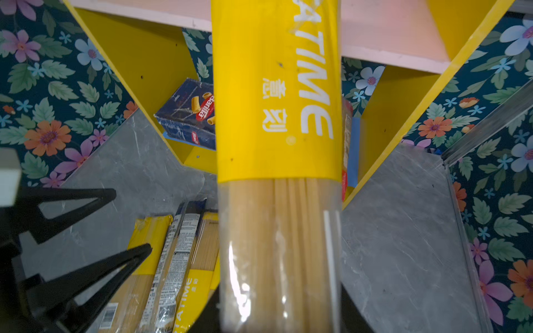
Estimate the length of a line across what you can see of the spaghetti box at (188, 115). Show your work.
Physical size ≈ 15.8 cm
Endpoints: (182, 141), (198, 81)
Apparent size = sqrt((198 - 182)^2 + (141 - 81)^2) = 62 px
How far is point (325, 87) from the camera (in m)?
0.09
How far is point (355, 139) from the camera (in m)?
0.48
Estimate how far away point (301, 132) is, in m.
0.07
